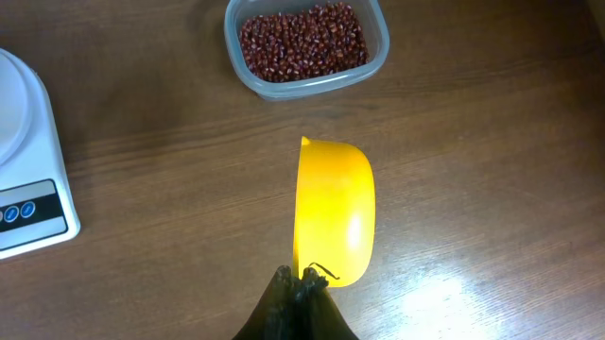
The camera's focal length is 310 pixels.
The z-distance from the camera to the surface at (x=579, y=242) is 39 centimetres.
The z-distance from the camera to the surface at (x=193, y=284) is 32 centimetres.
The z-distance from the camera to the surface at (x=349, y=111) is 37 centimetres.
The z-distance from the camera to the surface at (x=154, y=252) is 32 centimetres.
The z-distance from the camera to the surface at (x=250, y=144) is 35 centimetres.
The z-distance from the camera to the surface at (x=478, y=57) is 41 centimetres.
